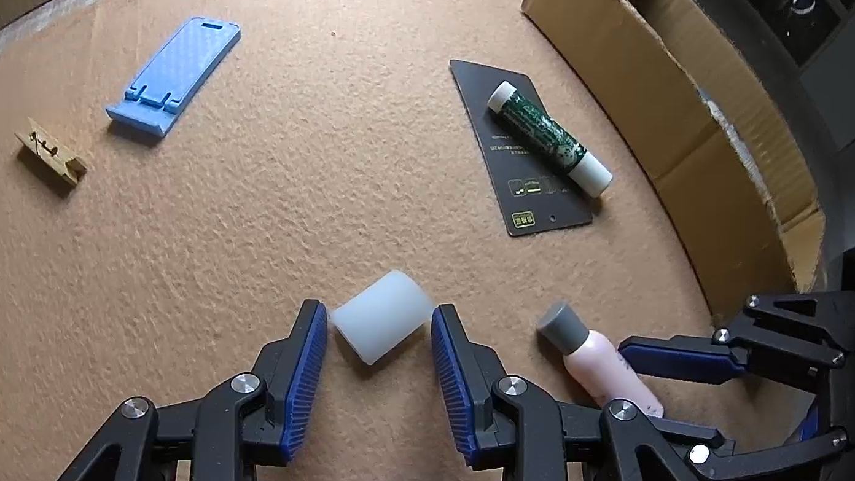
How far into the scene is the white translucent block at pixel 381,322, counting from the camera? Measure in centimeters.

Close to 12.1 centimeters.

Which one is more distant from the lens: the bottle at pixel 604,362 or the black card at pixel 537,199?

The black card is the farther one.

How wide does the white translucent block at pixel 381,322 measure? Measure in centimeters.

Something like 2.2 centimeters.

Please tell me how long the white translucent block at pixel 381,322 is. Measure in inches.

Approximately 1.2 inches.

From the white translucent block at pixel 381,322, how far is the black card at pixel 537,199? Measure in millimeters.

Straight line: 94 millimeters.

